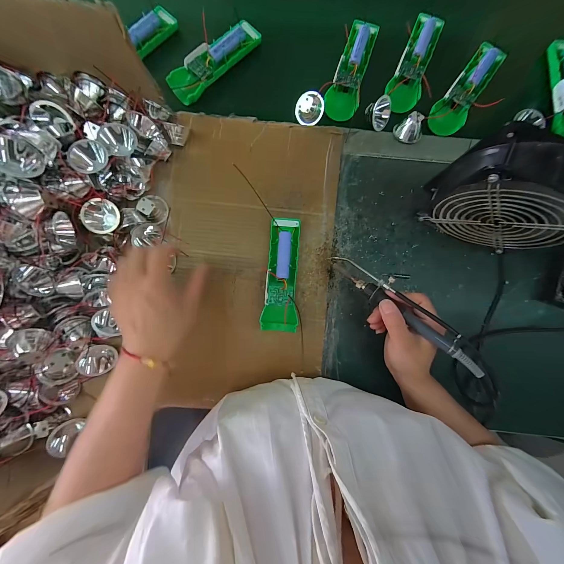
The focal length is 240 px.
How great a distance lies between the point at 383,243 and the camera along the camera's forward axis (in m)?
0.36

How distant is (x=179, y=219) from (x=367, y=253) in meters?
0.29

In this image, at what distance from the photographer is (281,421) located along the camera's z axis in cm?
23.3

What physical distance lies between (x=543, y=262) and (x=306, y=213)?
0.33 metres

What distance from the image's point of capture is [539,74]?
0.34 metres

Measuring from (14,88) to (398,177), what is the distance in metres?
0.49

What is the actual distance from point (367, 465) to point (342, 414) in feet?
0.16

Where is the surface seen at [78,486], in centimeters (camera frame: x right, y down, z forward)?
(-17.8, 17.9, 21.0)

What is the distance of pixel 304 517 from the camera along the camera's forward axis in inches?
6.40

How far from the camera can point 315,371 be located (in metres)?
0.34

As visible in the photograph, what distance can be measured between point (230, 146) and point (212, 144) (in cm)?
2.8

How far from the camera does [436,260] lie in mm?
354

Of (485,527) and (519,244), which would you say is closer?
(485,527)

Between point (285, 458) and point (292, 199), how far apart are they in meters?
0.31

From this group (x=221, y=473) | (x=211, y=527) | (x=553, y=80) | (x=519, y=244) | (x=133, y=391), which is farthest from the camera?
(x=553, y=80)

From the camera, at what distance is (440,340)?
0.26 metres

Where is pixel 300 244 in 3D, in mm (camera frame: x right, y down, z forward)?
(27, -56, 354)

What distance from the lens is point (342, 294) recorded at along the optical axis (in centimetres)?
35.7

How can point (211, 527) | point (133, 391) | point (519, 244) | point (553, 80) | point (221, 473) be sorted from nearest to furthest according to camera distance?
point (211, 527), point (221, 473), point (133, 391), point (519, 244), point (553, 80)

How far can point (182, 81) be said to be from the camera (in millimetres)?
355

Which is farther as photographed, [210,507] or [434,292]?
[434,292]

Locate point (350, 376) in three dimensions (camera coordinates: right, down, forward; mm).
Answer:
(99, 138, 348)
